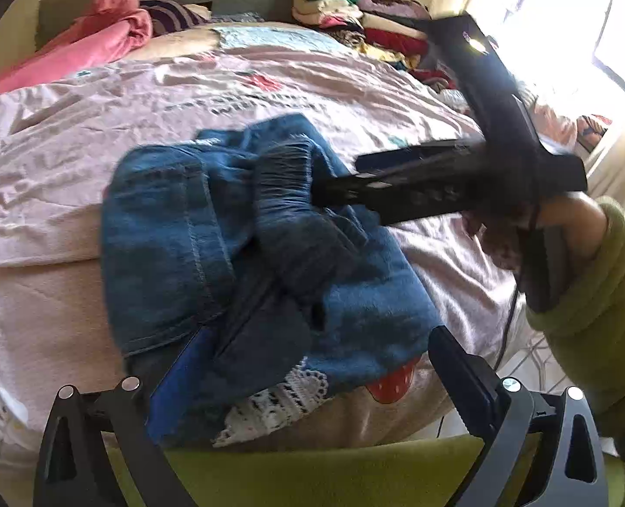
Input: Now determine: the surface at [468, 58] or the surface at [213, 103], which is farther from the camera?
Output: The surface at [213, 103]
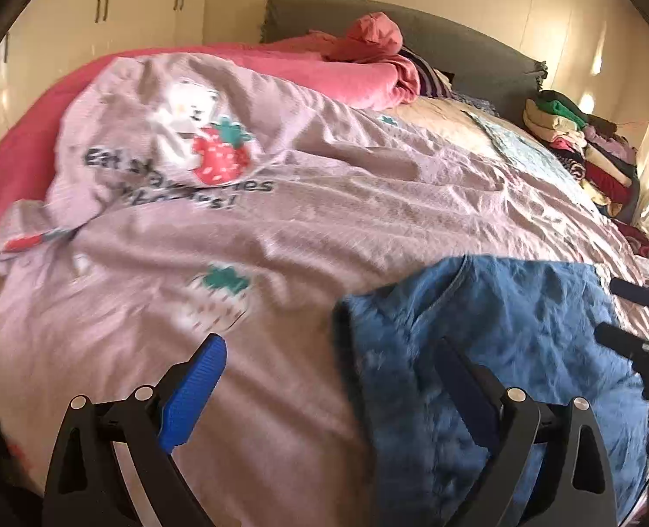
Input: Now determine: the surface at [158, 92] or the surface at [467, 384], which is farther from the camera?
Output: The surface at [158, 92]
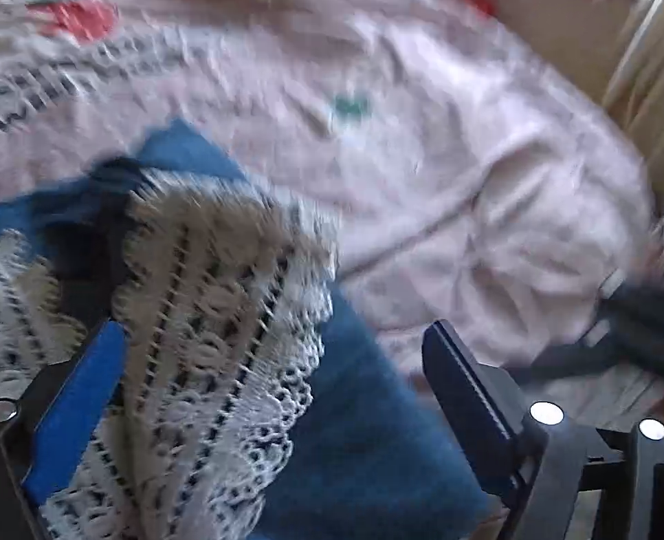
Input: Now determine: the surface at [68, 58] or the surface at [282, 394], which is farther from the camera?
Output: The surface at [68, 58]
